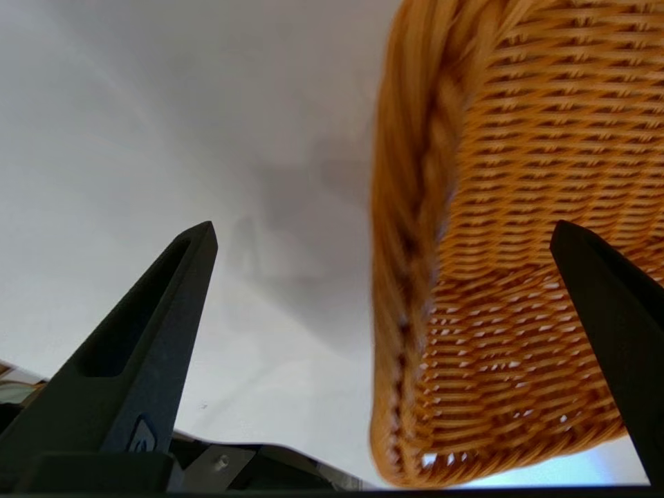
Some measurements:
Pixel (x=650, y=384) appears at a camera distance of 8 cm.
Pixel (x=37, y=223) appears at a camera distance of 16 cm.
The distance from the camera to pixel (x=220, y=321) is 21 cm.
The depth of pixel (x=652, y=228) minus the depth of pixel (x=494, y=177) comes out to 4 cm.
Pixel (x=654, y=461) appears at a camera distance of 8 cm.
Pixel (x=529, y=323) is at a depth of 22 cm.
